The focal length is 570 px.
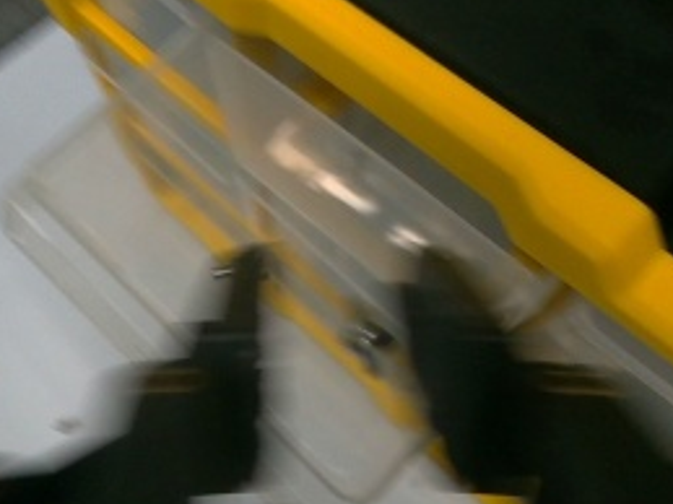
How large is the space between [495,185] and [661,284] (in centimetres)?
3.9

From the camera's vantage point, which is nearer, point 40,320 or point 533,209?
point 533,209

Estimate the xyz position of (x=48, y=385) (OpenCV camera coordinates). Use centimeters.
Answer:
(-21.6, 10.0, 40.2)

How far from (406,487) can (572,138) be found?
32.6 cm

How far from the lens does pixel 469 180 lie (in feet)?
0.445

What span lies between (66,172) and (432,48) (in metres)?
0.100

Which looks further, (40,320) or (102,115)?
(40,320)

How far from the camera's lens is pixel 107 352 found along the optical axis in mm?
414

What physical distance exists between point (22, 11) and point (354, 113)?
1531mm

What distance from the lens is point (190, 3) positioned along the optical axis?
0.168 m

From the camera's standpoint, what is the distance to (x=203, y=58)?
0.171 meters

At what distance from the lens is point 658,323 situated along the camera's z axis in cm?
12.1

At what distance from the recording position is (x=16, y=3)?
1.346 metres

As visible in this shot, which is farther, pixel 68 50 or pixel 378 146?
pixel 68 50

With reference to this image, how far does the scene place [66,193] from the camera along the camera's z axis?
0.484 ft

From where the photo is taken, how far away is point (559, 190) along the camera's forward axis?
121mm

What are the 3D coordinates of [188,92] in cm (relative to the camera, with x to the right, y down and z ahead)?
(-4.7, -5.1, 17.6)

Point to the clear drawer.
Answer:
(110,263)
